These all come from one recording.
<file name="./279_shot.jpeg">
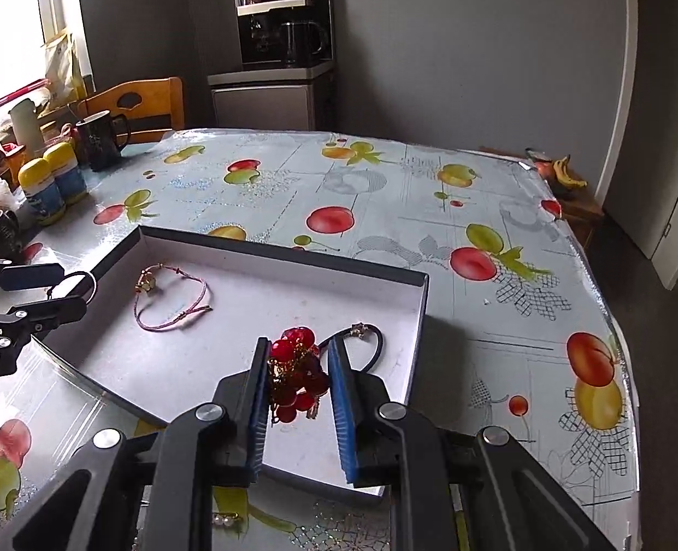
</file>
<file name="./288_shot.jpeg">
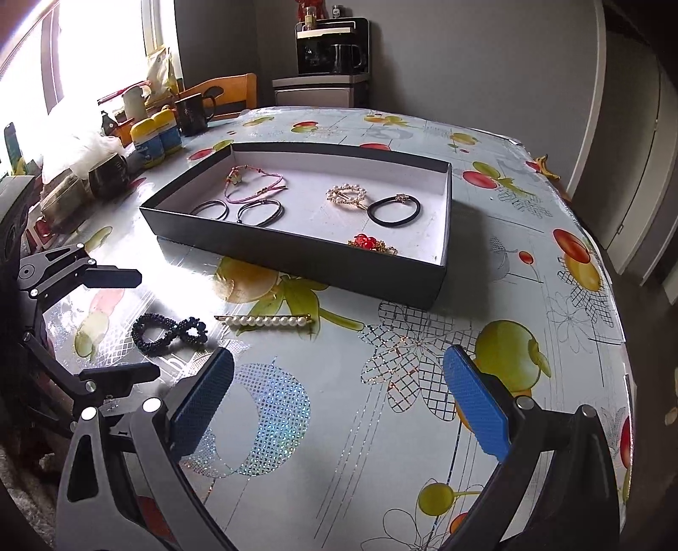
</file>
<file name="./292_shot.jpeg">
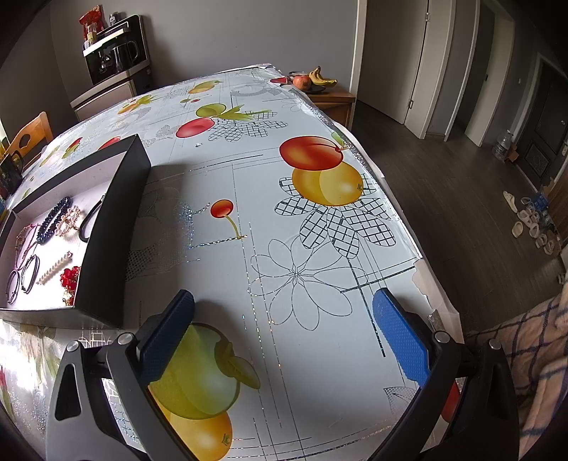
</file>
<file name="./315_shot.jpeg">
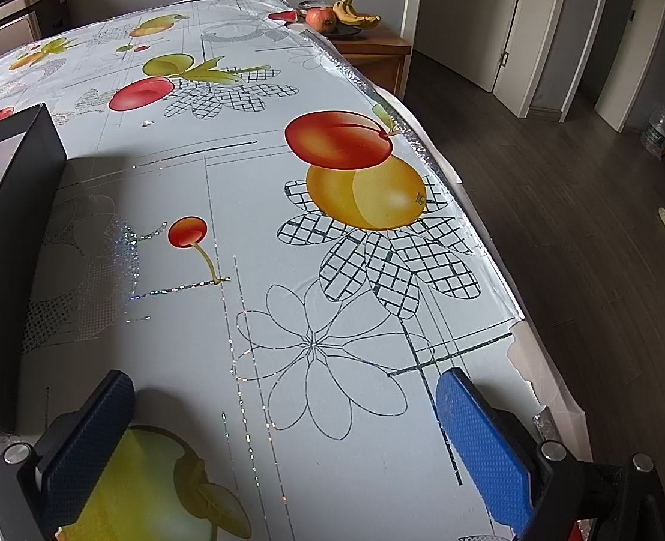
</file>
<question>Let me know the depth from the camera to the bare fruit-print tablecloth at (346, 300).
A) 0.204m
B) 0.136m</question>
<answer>B)</answer>
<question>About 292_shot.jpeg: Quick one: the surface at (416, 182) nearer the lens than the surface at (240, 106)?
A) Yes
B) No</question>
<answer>B)</answer>
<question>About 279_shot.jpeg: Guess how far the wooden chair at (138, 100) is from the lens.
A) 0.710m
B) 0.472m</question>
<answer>A)</answer>
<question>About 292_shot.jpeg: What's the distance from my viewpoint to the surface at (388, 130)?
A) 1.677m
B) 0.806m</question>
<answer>A)</answer>
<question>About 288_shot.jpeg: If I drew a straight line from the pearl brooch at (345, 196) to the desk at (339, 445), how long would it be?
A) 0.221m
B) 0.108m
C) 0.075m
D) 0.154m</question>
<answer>A)</answer>
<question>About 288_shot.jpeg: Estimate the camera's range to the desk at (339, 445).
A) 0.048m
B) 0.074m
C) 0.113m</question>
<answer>C)</answer>
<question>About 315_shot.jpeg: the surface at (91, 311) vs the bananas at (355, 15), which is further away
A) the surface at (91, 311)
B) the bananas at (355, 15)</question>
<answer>B)</answer>
